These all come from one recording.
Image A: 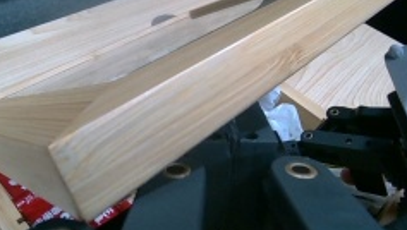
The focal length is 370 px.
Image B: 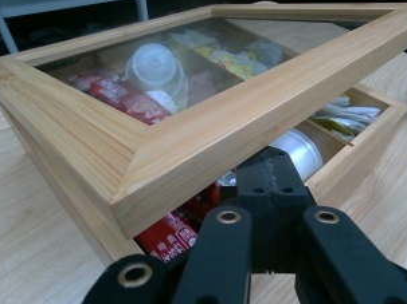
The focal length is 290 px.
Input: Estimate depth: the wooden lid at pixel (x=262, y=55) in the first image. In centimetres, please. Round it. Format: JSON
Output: {"value_cm": 8}
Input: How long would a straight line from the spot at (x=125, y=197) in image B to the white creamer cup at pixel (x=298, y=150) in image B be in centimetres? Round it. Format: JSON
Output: {"value_cm": 16}
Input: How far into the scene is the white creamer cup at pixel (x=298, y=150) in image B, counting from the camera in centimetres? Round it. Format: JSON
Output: {"value_cm": 20}
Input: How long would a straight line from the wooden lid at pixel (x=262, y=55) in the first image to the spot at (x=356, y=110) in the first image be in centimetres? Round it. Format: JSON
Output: {"value_cm": 16}
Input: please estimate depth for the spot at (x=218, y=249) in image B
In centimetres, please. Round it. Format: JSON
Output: {"value_cm": 6}
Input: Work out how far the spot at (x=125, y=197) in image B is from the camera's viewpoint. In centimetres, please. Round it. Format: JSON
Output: {"value_cm": 7}
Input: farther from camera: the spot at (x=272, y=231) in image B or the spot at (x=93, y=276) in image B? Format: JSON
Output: {"value": "spot at (x=93, y=276) in image B"}
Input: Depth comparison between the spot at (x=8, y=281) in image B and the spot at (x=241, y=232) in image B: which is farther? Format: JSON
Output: {"value": "spot at (x=8, y=281) in image B"}
